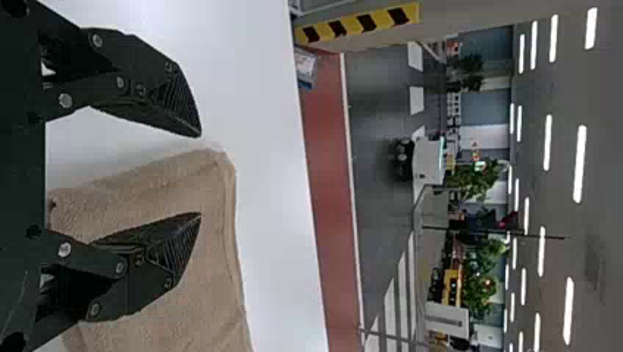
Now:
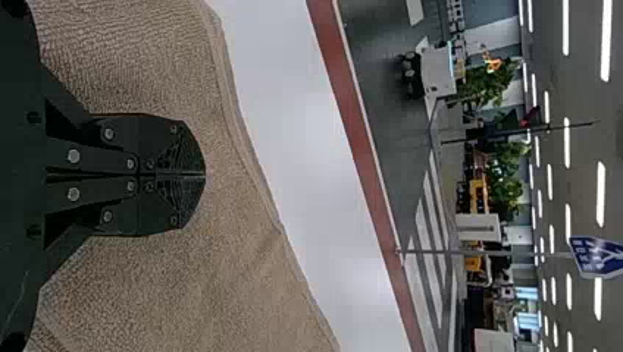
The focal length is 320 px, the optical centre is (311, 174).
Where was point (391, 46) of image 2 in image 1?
[389, 129]
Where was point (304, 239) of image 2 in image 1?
[258, 317]
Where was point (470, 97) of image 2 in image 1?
[456, 189]
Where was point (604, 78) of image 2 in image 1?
[576, 200]
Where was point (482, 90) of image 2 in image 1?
[468, 184]
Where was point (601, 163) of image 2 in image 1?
[570, 279]
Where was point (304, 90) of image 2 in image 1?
[285, 197]
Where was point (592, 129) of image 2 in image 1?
[564, 244]
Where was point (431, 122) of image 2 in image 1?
[415, 205]
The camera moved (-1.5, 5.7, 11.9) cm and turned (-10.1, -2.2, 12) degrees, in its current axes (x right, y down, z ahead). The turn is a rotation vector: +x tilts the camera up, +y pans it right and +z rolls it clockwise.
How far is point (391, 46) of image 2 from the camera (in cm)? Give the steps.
Match in image 1: (389, 129)
Lens distortion: small
Corrected for the turn = (389, 129) rotated by (10.1, 2.2, -12) degrees = (388, 51)
Shift in y = 51 - 46 = 5 px, too small to triangulate
Depth: about 442.5 cm
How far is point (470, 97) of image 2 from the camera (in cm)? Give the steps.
Match in image 1: (456, 189)
Lens distortion: small
Corrected for the turn = (456, 189) rotated by (10.1, 2.2, -12) degrees = (467, 99)
Shift in x = 467 - 470 = -3 px, too small to triangulate
Depth: about 788.7 cm
